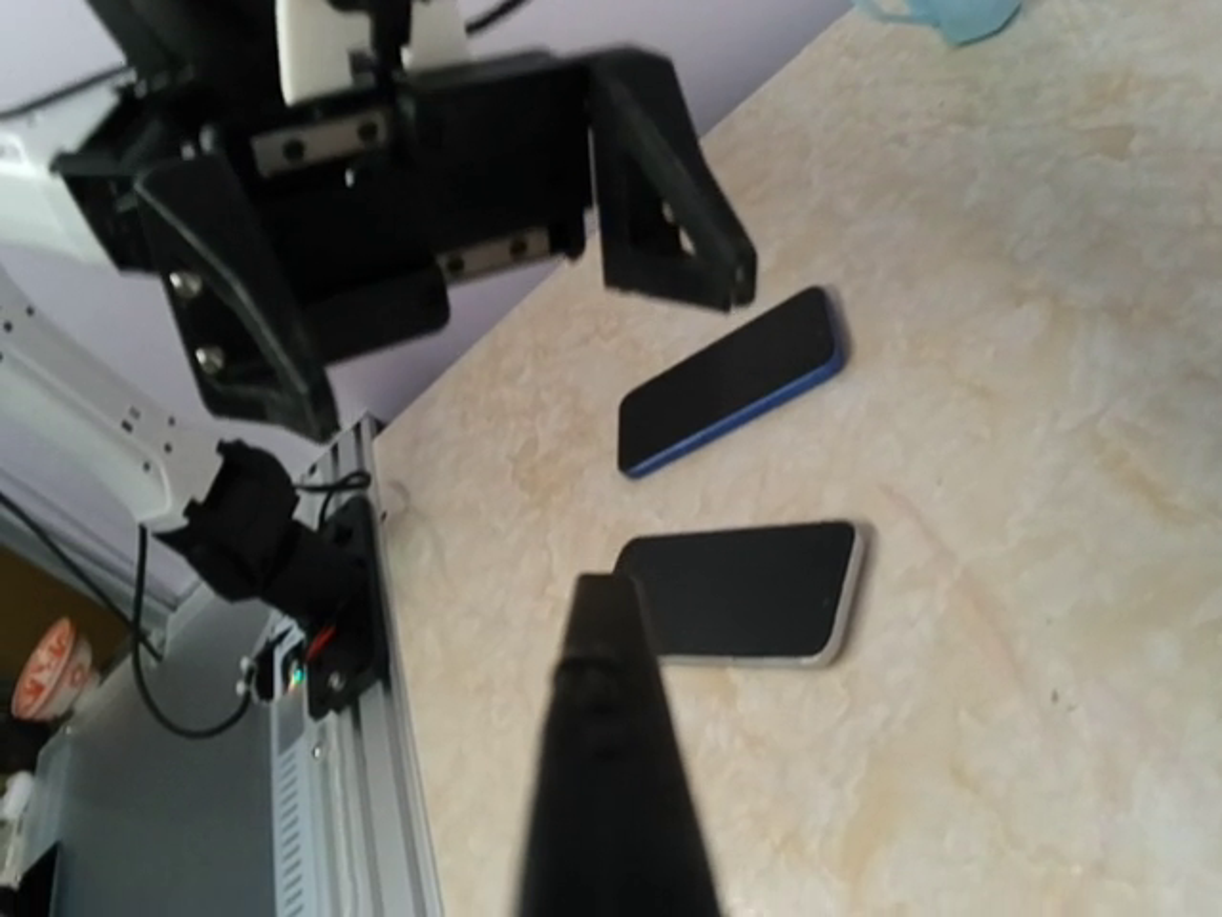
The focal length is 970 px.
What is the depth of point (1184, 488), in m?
0.337
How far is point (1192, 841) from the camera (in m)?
0.268
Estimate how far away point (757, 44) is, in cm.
76.3
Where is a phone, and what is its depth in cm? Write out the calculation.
Location: (787, 352)
Edge pixels: (619, 449), (835, 322)
Size in the image = √((835 - 619)² + (449 - 322)²) = 251 px
Real size ≈ 14.6 cm
Depth = focal length · real size / size in the image = 970 · 14.6 / 251 = 56.4 cm
